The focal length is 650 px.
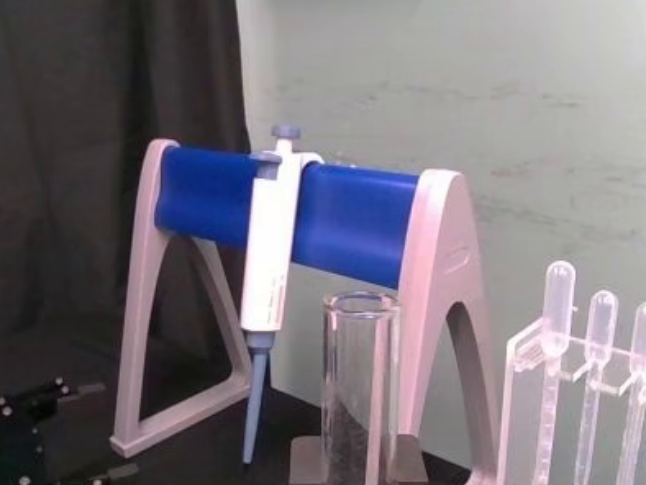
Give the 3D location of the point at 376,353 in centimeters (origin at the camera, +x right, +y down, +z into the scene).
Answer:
(1.1, 2.4, 13.8)

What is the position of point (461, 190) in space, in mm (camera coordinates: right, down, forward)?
(80, -30, 378)

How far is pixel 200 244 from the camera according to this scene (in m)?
0.594

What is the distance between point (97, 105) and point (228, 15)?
0.225 metres

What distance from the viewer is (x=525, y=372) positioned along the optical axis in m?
0.360

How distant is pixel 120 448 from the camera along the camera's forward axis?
0.576 meters

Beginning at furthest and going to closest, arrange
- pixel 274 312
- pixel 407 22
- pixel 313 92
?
pixel 313 92 → pixel 407 22 → pixel 274 312

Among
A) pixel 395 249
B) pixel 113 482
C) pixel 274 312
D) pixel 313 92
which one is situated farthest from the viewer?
pixel 313 92

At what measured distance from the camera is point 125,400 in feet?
1.865

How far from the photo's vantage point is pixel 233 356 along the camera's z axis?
0.667 metres

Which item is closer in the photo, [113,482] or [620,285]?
[113,482]

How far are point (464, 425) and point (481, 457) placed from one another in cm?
44.9

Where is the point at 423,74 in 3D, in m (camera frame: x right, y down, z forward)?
(0.125, -0.208, 0.808)

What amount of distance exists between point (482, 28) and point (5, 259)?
0.646 m

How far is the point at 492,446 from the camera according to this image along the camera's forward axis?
0.481 meters

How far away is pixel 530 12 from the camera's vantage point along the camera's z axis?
712 millimetres

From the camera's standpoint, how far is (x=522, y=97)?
29.11 inches

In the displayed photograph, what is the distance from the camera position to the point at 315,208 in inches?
16.97

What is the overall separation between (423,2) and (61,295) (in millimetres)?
604

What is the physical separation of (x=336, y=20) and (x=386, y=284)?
572 millimetres

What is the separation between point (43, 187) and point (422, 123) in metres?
0.490

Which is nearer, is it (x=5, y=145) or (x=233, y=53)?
(x=5, y=145)

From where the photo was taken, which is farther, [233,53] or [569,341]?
[233,53]
